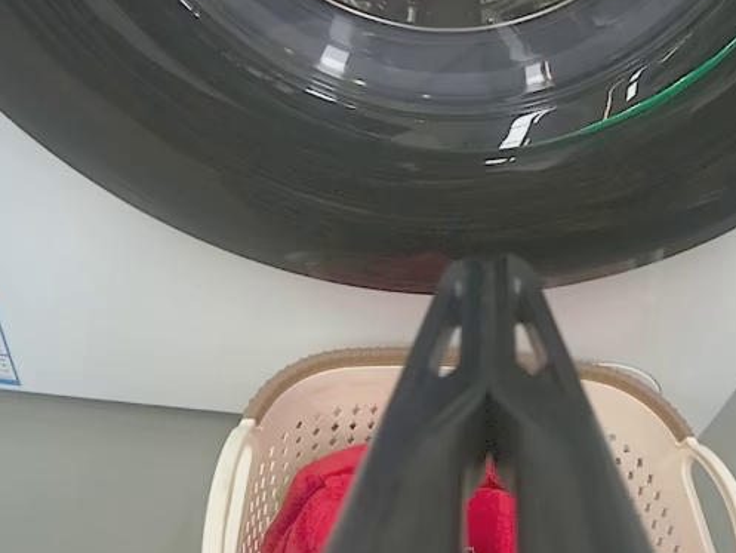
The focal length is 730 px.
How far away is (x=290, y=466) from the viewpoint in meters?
0.489

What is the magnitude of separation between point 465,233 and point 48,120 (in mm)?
199

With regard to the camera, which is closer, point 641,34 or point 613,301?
point 641,34

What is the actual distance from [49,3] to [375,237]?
0.178 metres

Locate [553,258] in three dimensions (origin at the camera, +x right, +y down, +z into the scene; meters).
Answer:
(0.098, -0.008, 0.373)

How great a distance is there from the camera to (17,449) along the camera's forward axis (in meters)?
0.558

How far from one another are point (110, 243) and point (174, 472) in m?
0.192

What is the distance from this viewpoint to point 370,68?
0.357 meters

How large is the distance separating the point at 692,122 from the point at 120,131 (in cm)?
26.2

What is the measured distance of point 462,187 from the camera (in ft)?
1.158

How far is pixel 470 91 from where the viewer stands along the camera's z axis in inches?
13.92

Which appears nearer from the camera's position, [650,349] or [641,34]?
[641,34]

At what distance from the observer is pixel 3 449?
557mm

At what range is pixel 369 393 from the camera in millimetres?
483

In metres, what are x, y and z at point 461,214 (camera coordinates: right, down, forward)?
(0.047, -0.031, 0.360)

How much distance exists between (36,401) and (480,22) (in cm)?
43.5

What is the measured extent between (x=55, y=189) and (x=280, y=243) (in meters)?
0.133

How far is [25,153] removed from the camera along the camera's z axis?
39.6 centimetres

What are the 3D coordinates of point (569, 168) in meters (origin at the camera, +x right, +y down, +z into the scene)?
(0.098, -0.051, 0.339)

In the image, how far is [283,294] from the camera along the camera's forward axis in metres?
0.462
